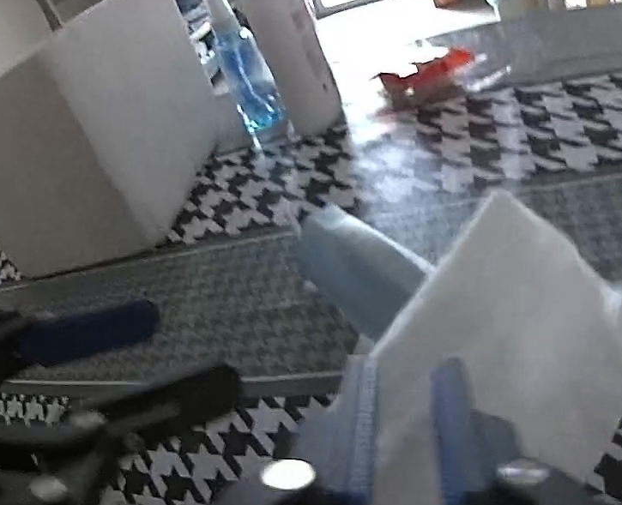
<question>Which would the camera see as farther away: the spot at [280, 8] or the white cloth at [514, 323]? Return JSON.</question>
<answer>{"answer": "spot at [280, 8]"}</answer>
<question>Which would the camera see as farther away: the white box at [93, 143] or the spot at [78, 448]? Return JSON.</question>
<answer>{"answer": "white box at [93, 143]"}</answer>
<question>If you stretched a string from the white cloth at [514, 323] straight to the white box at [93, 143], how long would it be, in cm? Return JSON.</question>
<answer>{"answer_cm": 27.5}</answer>
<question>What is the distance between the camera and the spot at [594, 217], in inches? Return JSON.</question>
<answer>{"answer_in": 8.8}</answer>
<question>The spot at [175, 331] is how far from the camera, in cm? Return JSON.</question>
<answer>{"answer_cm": 28.3}</answer>
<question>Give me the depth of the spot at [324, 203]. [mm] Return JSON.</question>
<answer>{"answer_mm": 321}</answer>
